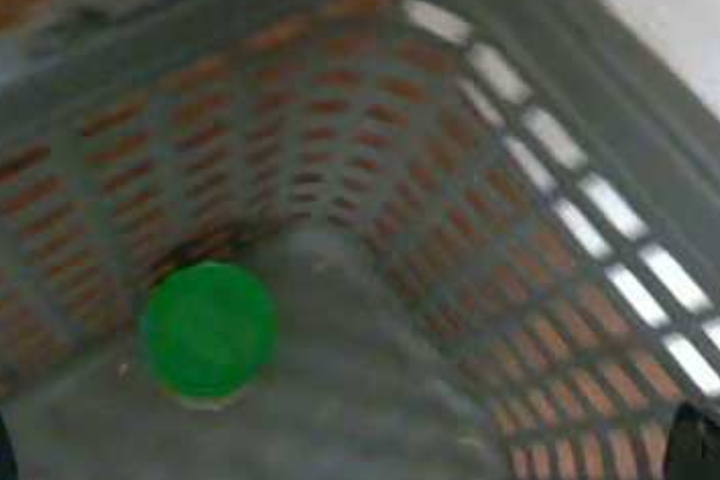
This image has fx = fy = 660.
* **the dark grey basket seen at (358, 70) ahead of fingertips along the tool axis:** 223 millimeters.
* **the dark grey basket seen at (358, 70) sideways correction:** Right by 6 millimeters.
